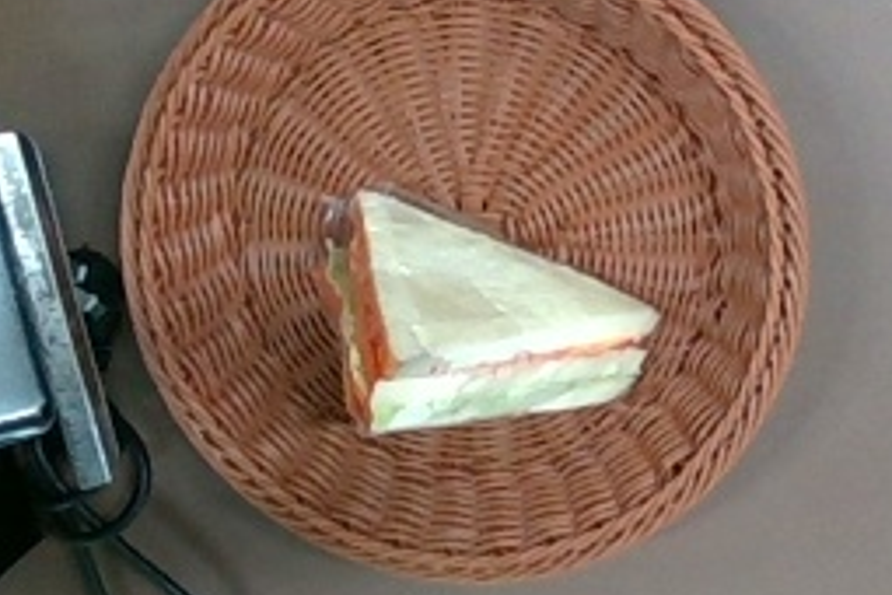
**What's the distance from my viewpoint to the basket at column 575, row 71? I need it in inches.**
23.4 in.

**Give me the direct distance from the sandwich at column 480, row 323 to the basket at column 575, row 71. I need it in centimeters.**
12.9 cm.

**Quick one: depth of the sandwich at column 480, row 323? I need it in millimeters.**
536 mm.

